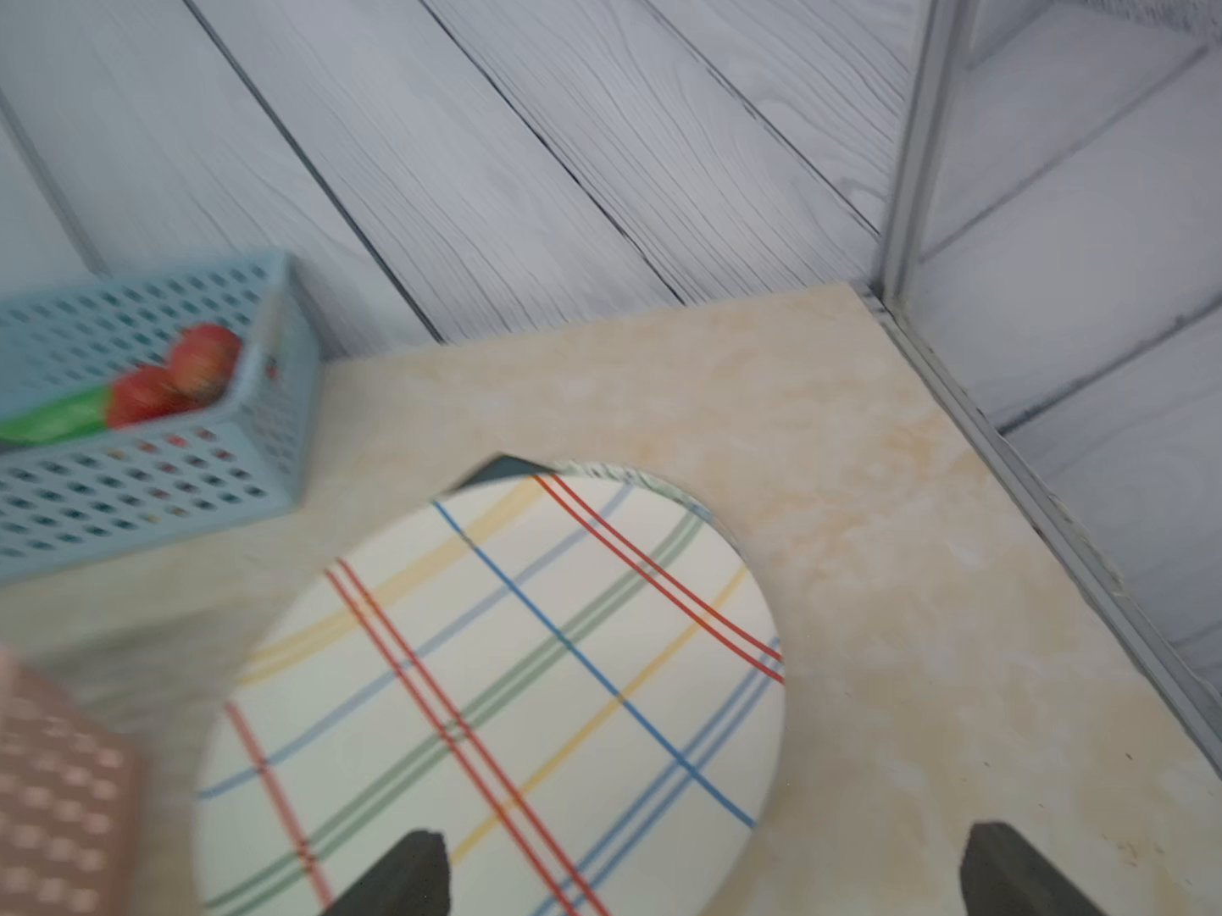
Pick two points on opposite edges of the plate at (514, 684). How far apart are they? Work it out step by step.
Physical size ≈ 24.9 cm
Edge pixels: (219, 720), (778, 743)
Size in the image = √((778 − 219)² + (743 − 720)²) = 559 px
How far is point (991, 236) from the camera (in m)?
0.47
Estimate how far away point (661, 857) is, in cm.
22.8
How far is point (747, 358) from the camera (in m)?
0.45
